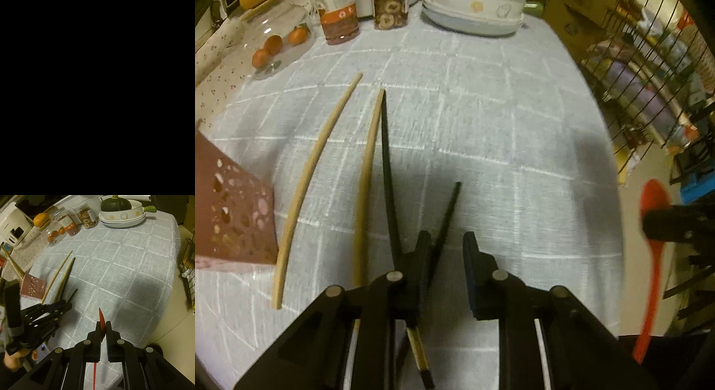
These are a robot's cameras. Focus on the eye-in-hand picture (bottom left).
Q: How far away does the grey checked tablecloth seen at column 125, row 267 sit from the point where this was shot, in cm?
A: about 20.3 cm
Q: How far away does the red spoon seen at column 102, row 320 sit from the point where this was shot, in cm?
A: about 11.7 cm
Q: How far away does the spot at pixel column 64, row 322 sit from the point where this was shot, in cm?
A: about 22.2 cm
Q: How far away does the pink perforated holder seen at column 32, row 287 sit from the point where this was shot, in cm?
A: about 24.5 cm
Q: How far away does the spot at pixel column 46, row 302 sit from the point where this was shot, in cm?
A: about 27.6 cm
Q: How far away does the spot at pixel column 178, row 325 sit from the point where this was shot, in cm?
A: about 29.0 cm
